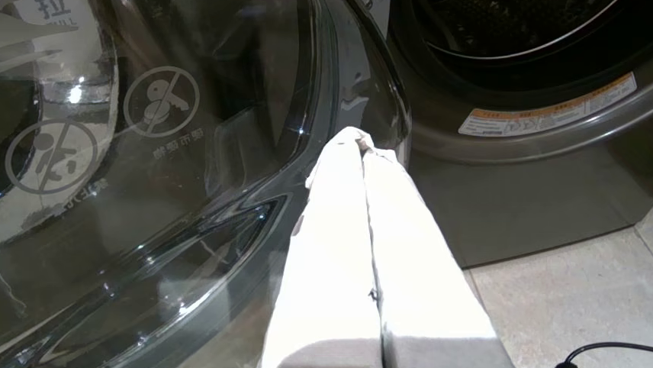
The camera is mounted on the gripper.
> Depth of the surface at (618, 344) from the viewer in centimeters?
83.1 cm
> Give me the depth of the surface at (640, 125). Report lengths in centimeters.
70.7 cm
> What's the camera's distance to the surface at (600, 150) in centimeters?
72.9 cm
